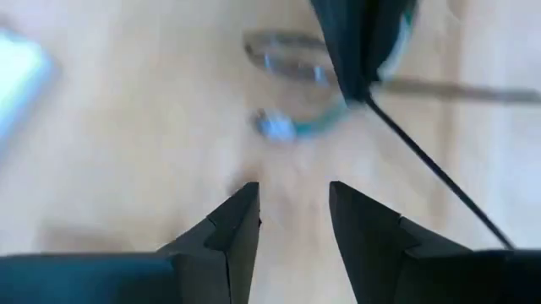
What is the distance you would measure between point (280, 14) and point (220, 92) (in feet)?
0.226

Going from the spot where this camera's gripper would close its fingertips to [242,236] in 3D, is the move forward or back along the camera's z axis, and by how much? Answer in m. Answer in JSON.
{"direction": "back", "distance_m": 0.039}

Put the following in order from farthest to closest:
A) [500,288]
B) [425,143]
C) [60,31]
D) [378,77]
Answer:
[425,143]
[60,31]
[378,77]
[500,288]

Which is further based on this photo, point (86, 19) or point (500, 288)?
point (86, 19)

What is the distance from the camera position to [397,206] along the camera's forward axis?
17.2 centimetres

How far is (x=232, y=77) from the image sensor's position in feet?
0.556

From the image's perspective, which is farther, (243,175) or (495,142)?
(495,142)

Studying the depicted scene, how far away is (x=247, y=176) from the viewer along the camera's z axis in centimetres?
16.1

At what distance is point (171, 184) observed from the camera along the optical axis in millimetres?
153

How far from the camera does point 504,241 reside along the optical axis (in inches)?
7.07

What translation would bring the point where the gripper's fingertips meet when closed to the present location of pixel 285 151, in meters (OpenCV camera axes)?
(-0.001, -0.018, 0.058)

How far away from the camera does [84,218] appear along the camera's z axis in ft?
0.469

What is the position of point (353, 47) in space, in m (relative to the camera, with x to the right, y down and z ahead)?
(0.038, -0.047, 0.122)

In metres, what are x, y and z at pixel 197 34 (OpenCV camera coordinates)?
(-0.045, -0.073, 0.170)

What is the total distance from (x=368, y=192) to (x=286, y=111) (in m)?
0.072

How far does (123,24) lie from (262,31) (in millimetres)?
85

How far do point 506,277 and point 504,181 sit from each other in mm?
200

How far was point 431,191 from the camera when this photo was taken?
0.178 meters

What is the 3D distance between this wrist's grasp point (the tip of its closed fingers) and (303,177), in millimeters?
58

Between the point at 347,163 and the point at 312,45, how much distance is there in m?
0.082

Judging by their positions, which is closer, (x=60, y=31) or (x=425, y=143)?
(x=60, y=31)

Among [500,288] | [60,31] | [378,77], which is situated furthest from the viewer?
[60,31]

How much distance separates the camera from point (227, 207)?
0.081m

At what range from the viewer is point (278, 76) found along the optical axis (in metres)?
0.174

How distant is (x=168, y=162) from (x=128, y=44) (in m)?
0.076

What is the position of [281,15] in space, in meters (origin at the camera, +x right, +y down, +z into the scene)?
(0.008, -0.091, 0.182)

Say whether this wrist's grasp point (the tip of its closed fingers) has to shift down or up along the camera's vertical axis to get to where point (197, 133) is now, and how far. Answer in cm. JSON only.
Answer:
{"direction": "up", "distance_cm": 2.9}
